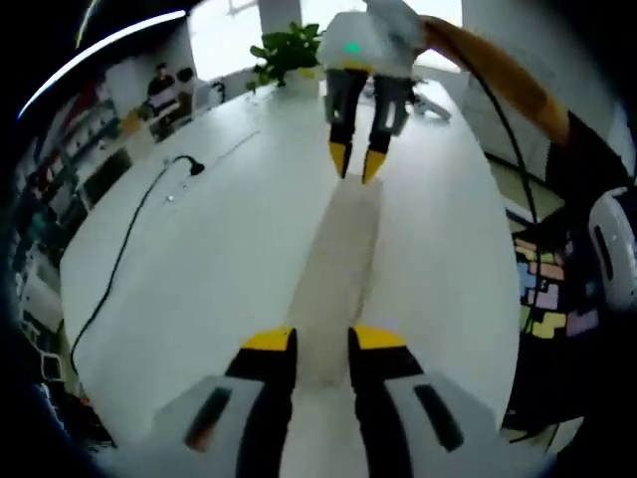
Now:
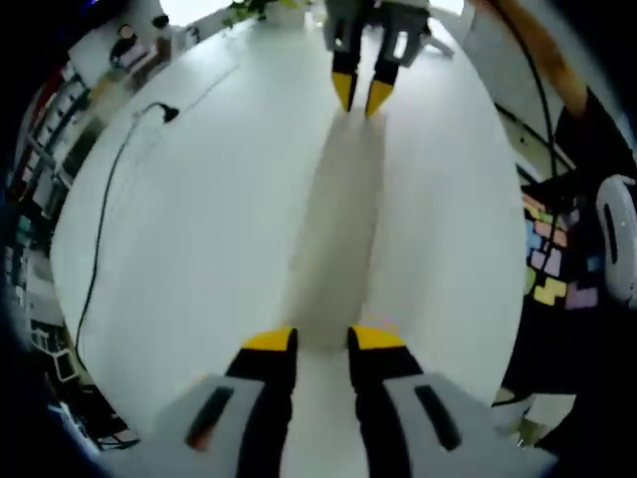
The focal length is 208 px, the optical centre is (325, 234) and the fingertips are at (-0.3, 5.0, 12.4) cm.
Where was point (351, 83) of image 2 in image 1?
[346, 153]
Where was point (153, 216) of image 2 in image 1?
[174, 255]
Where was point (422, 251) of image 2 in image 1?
[415, 295]
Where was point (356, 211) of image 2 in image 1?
[354, 263]
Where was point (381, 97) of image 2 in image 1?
[375, 165]
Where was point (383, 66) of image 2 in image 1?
[377, 135]
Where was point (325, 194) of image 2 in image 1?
[327, 249]
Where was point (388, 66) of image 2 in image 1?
[381, 135]
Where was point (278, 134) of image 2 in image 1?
[290, 196]
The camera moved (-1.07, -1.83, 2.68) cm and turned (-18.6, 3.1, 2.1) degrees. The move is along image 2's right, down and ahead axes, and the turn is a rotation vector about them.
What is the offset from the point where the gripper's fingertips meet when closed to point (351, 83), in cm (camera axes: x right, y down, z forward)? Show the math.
Same point in image 1: (346, 153)
Lens distortion: too large to triangulate
Depth by eye: about 16.9 cm
Right of the camera: about 2.7 cm
Down from the camera: about -15.4 cm
From the fingertips = (right, down, depth) - fingertips = (2.7, -15.4, 16.9) - (-0.3, 5.0, 12.4) = (3.0, -20.4, 4.5) cm
If I closed now, would that point be between the fingertips? no
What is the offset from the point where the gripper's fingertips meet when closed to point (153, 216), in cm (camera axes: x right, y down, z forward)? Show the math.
Same point in image 1: (174, 255)
Lens distortion: too large to triangulate
Depth by eye: about 19.4 cm
Right of the camera: about -21.5 cm
Down from the camera: about -2.3 cm
From the fingertips = (right, down, depth) - fingertips = (-21.5, -2.3, 19.4) - (-0.3, 5.0, 12.4) = (-21.2, -7.3, 7.0) cm
If I closed now, would that point be between the fingertips? no
